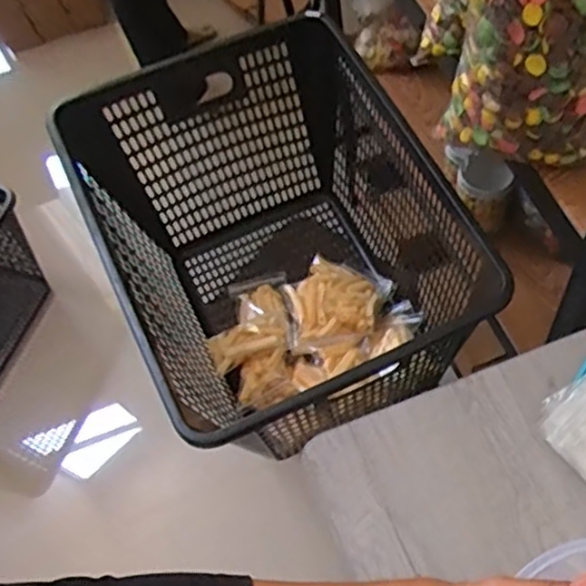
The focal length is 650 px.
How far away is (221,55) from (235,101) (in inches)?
2.72

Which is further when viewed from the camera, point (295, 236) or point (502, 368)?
point (295, 236)

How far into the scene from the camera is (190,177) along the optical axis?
1.187 metres

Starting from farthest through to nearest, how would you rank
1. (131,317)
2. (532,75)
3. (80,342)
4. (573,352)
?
1. (80,342)
2. (131,317)
3. (573,352)
4. (532,75)

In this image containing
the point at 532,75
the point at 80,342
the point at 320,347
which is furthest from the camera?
the point at 80,342

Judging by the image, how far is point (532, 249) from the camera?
1090mm

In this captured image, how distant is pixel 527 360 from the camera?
736mm

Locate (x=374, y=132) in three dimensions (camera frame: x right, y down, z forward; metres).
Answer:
(0.147, -0.267, 1.164)

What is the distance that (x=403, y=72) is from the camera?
1.370m

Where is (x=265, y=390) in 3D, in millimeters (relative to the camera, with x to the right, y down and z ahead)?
(-38, 152, 1004)

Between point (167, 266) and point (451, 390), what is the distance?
0.622 metres

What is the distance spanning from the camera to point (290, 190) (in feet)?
4.117

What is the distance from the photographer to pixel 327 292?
107.0cm

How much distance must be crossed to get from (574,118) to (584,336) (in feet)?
0.808

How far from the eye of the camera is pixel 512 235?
1.094 m

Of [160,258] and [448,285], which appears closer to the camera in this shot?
[448,285]

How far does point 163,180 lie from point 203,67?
200 millimetres

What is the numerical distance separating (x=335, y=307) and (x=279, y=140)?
1.050 feet

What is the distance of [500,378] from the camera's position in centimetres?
72.6

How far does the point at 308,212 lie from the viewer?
49.57 inches

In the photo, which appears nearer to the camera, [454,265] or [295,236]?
[454,265]

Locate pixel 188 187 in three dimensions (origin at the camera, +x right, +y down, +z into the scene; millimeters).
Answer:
(-166, -169, 1195)

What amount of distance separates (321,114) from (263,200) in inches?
7.46
